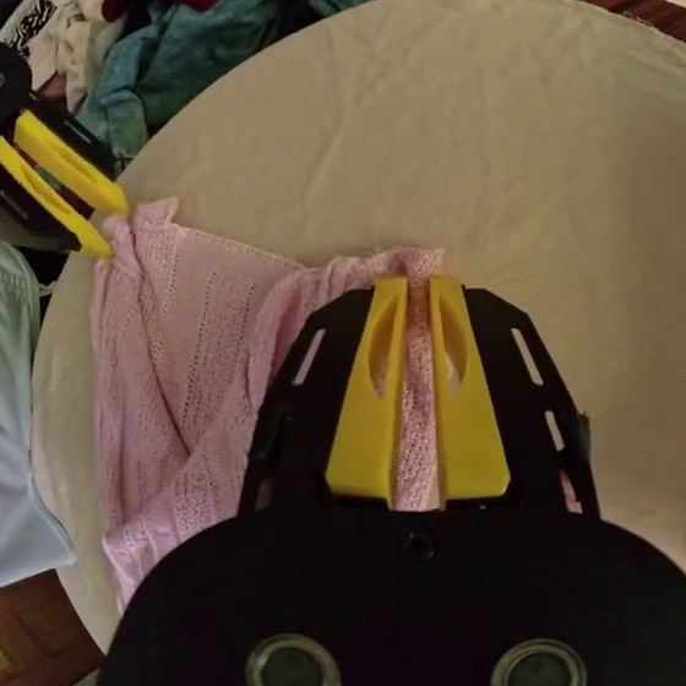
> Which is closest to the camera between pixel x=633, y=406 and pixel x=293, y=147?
Pixel x=633, y=406.
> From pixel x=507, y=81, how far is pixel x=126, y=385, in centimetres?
31 cm.
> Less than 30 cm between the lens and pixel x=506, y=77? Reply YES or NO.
YES.
